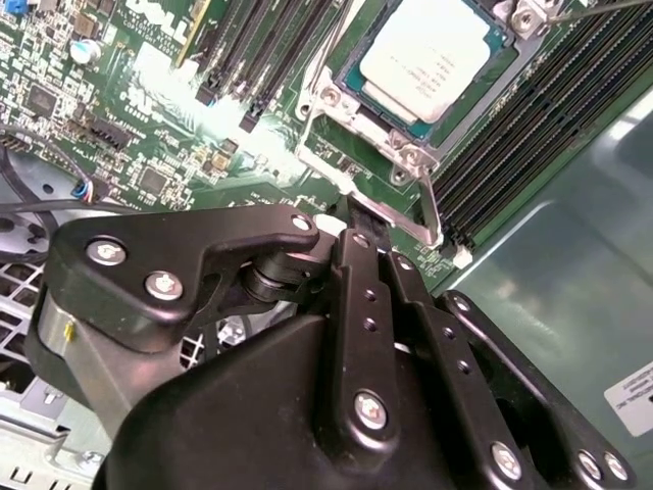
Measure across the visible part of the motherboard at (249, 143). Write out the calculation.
Actual span: about 25.7 cm
Edge pixels: (55, 143), (586, 143)
Span in pixels = 586 - 55 = 531 px
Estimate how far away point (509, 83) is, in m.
0.178
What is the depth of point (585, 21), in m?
0.166
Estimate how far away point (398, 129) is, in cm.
18.6
